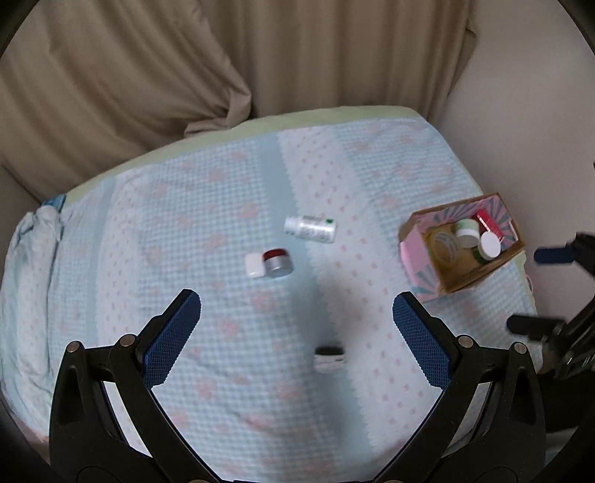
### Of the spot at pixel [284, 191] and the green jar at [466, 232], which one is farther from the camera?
The spot at pixel [284, 191] is the farther one.

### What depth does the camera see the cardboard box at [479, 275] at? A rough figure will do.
It's roughly 356mm from the lens.

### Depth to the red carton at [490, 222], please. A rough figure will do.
Roughly 448mm.

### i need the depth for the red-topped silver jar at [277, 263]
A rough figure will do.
Around 457mm.

